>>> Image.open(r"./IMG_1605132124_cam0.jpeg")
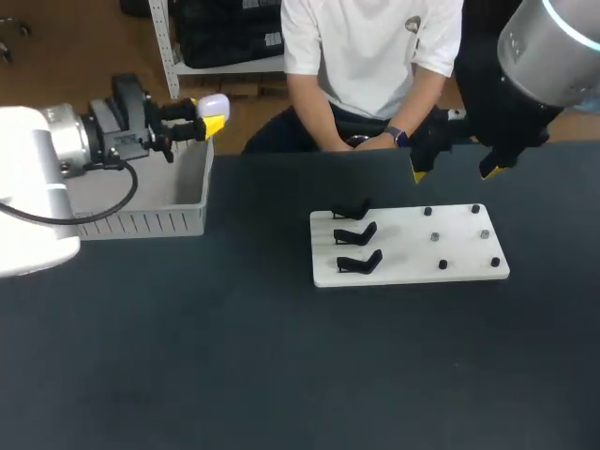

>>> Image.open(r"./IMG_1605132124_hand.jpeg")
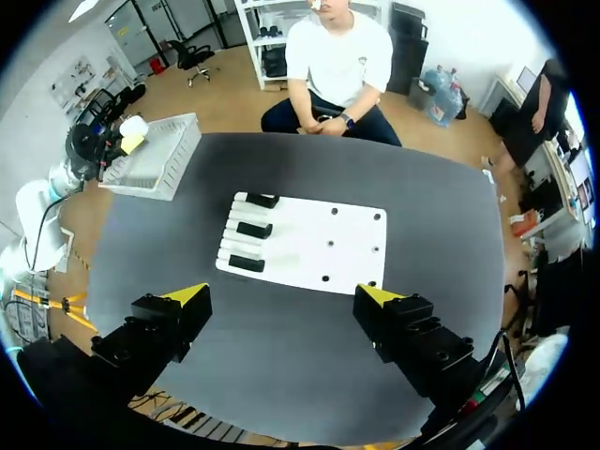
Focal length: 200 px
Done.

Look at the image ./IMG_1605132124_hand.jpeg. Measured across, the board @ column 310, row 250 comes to 0.16m.
